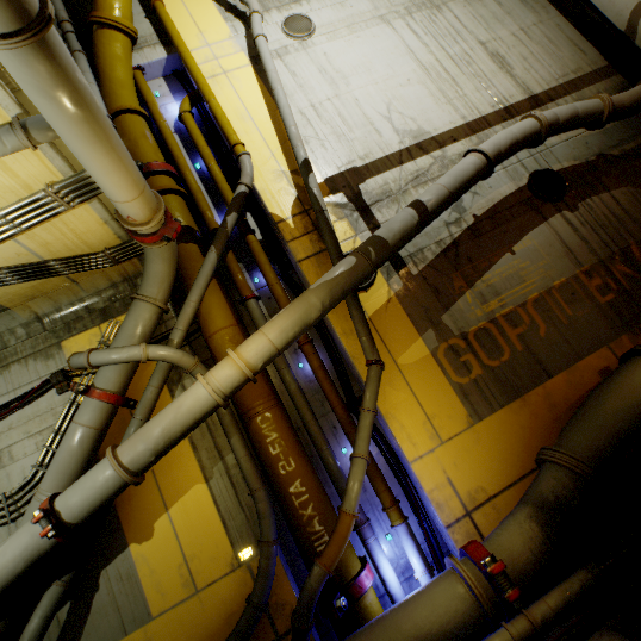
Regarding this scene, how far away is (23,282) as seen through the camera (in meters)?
5.70

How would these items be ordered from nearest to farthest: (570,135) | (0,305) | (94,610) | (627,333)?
(94,610) → (0,305) → (627,333) → (570,135)

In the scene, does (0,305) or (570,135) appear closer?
(0,305)

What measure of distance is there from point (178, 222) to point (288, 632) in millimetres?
6032

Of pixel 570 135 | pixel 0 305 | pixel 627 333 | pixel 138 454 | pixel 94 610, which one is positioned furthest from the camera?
pixel 570 135

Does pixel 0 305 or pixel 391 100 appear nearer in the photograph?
pixel 0 305

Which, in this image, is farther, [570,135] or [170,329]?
[570,135]

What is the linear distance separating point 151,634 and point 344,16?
12900 millimetres

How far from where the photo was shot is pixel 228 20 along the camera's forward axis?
9.03m

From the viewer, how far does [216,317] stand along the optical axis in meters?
6.55

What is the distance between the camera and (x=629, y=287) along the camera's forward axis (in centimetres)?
743

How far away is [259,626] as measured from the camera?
18.1ft

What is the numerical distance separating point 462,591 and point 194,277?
6.03 m

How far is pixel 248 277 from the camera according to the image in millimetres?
7569

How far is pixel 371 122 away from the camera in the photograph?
8.32 meters

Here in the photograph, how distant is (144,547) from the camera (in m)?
5.73

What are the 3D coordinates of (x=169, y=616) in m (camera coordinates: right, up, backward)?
(-2.12, -4.16, -5.50)

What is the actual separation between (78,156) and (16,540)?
453cm

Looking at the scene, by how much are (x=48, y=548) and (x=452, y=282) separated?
23.8ft

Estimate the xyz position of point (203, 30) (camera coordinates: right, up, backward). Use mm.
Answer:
(-2789, 6916, -8890)

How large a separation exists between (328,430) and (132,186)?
4.83 meters

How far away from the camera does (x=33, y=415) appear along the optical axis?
6193mm

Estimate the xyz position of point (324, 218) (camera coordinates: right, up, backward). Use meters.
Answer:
(0.08, 1.89, -7.00)
